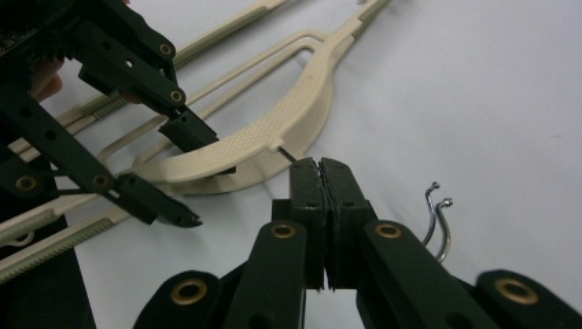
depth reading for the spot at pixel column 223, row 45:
22.4 cm
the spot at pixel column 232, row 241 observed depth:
15.9 cm
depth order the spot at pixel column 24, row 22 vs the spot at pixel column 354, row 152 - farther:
The spot at pixel column 354, row 152
